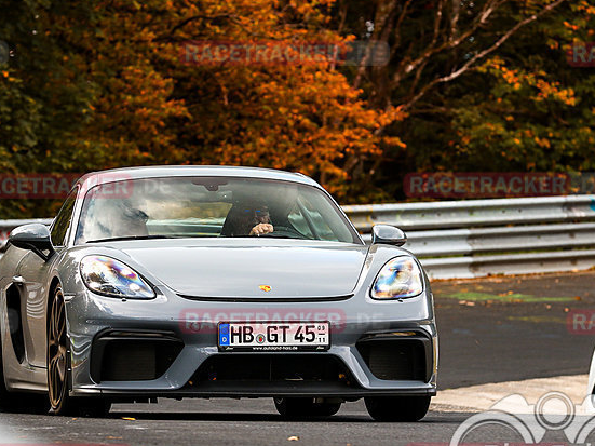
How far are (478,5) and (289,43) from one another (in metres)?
13.1

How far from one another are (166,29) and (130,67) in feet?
10.6

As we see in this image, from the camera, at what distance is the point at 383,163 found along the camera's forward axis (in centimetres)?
7625

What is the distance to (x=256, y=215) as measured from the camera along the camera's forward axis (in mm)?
17874

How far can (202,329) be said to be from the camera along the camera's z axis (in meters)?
15.3

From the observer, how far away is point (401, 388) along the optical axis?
15.9 m

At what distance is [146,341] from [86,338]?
30 centimetres

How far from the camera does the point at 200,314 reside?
1529cm

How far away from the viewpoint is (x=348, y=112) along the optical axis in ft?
191

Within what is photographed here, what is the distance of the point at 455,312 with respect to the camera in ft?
117

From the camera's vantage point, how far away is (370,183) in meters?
72.0

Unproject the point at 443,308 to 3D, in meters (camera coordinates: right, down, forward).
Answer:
(1.71, 1.00, 36.35)

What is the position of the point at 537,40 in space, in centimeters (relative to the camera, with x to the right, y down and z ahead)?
(527, -401, 6794)

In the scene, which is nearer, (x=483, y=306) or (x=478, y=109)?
(x=483, y=306)

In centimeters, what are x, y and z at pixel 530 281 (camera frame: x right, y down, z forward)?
(325, 81, 4305)

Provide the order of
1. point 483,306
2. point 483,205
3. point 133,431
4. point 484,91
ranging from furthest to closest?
point 484,91 > point 483,205 > point 483,306 > point 133,431

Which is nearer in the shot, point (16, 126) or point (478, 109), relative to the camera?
point (16, 126)

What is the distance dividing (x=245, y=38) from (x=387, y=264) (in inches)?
1650

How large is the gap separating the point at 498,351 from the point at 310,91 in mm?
27451

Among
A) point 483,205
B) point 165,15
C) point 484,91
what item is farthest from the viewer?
point 484,91

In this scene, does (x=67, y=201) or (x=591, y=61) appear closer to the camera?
(x=67, y=201)

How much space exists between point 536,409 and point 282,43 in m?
36.9

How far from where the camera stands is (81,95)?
51636 mm
